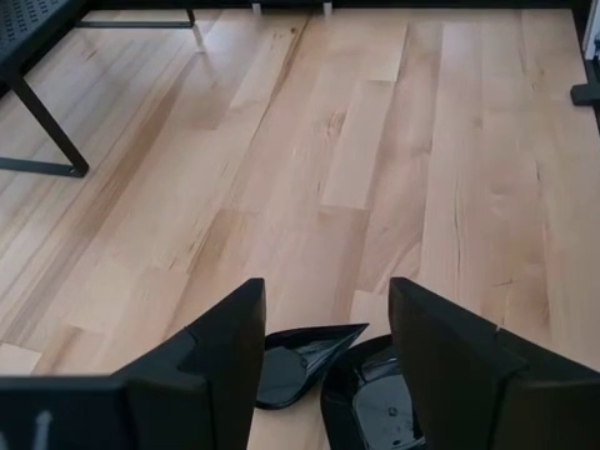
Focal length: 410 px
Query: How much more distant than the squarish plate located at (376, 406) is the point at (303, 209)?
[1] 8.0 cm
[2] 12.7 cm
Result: 2
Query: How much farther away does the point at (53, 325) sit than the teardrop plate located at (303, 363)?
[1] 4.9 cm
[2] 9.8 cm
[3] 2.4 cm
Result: 1
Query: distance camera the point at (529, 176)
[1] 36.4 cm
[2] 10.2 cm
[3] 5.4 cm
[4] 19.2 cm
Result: 1
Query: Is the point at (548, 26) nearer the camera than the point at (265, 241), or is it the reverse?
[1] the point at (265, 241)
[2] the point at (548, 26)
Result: 1
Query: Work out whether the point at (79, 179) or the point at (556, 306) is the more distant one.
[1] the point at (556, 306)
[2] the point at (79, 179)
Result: 2
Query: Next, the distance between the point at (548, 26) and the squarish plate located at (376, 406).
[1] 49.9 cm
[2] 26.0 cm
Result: 1
